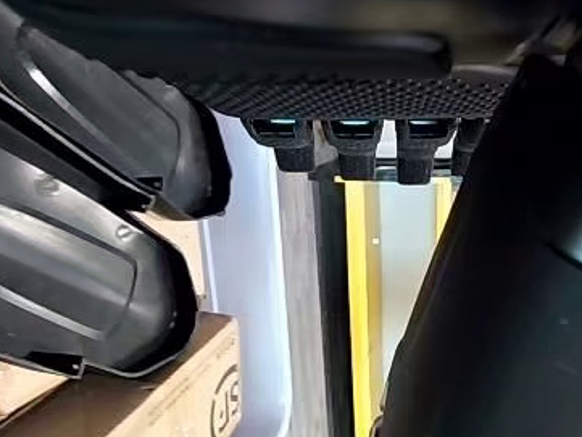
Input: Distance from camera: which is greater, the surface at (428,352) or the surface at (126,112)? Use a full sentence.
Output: Depth comparison of the surface at (428,352) and the surface at (126,112): the farther is the surface at (126,112).
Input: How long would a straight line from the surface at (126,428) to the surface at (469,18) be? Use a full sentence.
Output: The distance from the surface at (126,428) to the surface at (469,18) is 43.6 cm.
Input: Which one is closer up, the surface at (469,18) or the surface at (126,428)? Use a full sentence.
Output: Of the surface at (469,18) and the surface at (126,428), the lower depth value goes to the surface at (469,18).
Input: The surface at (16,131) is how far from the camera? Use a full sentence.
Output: The distance from the camera to the surface at (16,131) is 37.4 cm.
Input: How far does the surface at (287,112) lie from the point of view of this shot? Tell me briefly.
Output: The surface at (287,112) sits 10.2 cm from the camera.
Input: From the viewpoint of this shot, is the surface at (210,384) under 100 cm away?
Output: yes
